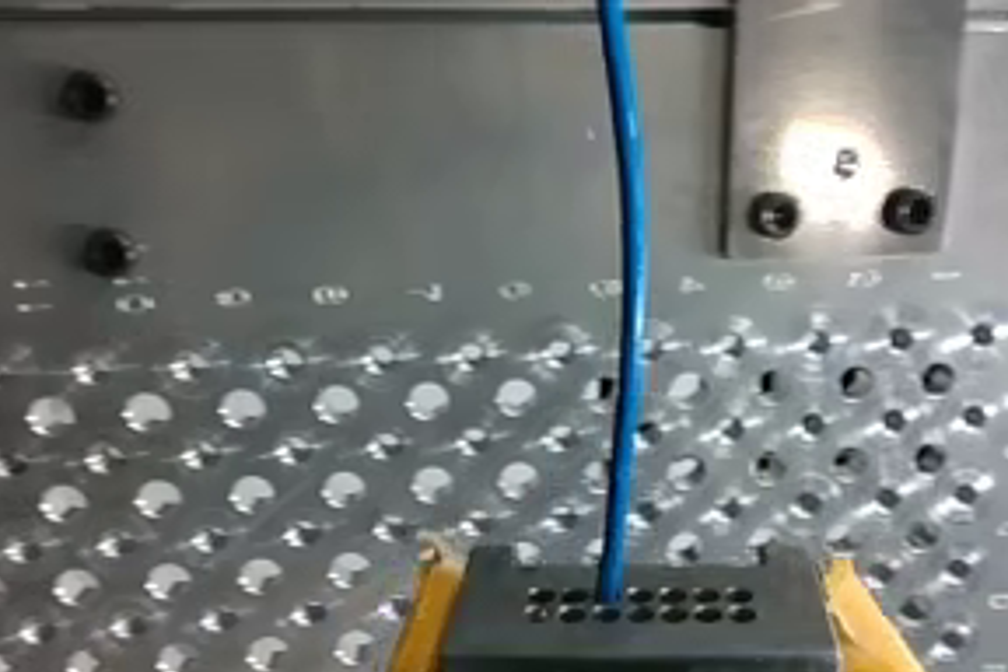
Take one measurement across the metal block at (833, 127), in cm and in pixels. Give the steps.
Physical span: about 4.9 cm
Edges: (734, 123), (954, 134)
Span in pixels = sqrt((954 - 734)^2 + (134 - 123)^2) = 220 px
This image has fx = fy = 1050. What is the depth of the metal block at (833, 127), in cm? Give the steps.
Distance = focal length * physical span / span in pixels = 1050 * 4.9 / 220 = 23.4 cm
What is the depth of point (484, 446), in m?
0.243
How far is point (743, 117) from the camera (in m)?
0.225
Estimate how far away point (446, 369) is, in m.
0.236
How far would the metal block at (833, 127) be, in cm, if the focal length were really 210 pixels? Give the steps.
Distance = focal length * physical span / span in pixels = 210 * 4.9 / 220 = 4.7 cm
